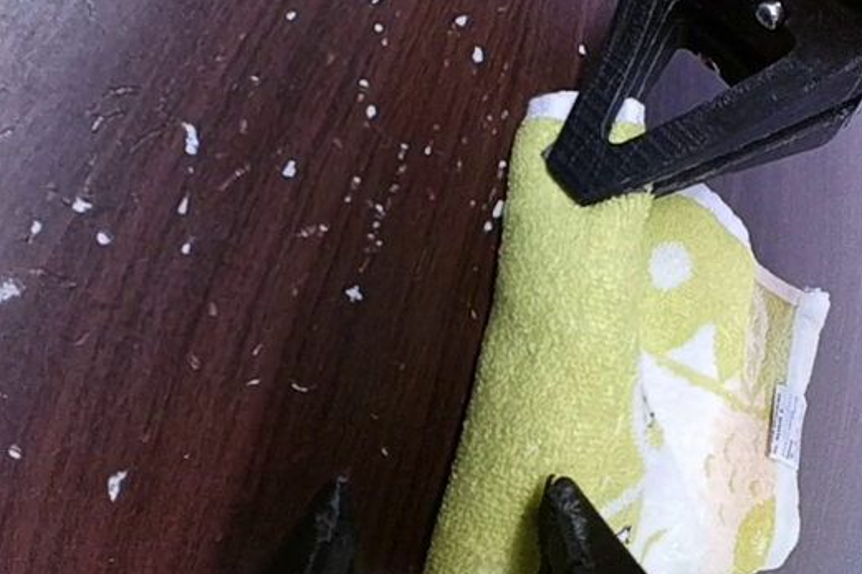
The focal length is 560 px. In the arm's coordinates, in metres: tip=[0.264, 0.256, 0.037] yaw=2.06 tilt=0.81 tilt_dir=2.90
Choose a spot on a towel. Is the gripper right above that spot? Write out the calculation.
Towel: pixel (637, 344)
Spot straight below the gripper: (381, 470)
Offset right in the picture ≈ 0.062 m
Offset up in the picture ≈ 0.025 m
Picture right, in the arm's axes = (cos(yaw), sin(yaw)) = (cos(2.06), sin(2.06)) = (-0.470, 0.883)
Picture up, in the arm's axes = (-sin(yaw), cos(yaw)) = (-0.883, -0.470)
Move = offset right · picture right + offset up · picture up = 0.062 · (-0.470, 0.883) + 0.025 · (-0.883, -0.470) = (-0.051, 0.043) m
Target = tip + move = (0.264, 0.256) + (-0.051, 0.043) = (0.213, 0.299) m
Distance to move = √((-0.051)² + 0.043²) = 0.067 m
Lined up (within 0.02 m)? 0.067 ≥ 0.02, so no
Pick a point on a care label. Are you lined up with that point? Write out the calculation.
Care label: pixel (788, 406)
Spot straight below the gripper: (381, 470)
Offset right in the picture ≈ 0.176 m
Offset up in the picture ≈ -0.014 m, ignoring height (the point only appears above the landing spot because of the viewpoint)
Picture right, in the arm's axes = (cos(yaw), sin(yaw)) = (cos(2.06), sin(2.06)) = (-0.470, 0.883)
Picture up, in the arm's axes = (-sin(yaw), cos(yaw)) = (-0.883, -0.470)
Move = offset right · picture right + offset up · picture up = 0.176 · (-0.470, 0.883) + (-0.014) · (-0.883, -0.470) = (-0.070, 0.162) m
Target = tip + move = (0.264, 0.256) + (-0.070, 0.162) = (0.194, 0.418) m
Distance to move = √((-0.070)² + 0.162²) = 0.176 m
Lined up (within 0.02 m)? 0.176 ≥ 0.02, so no
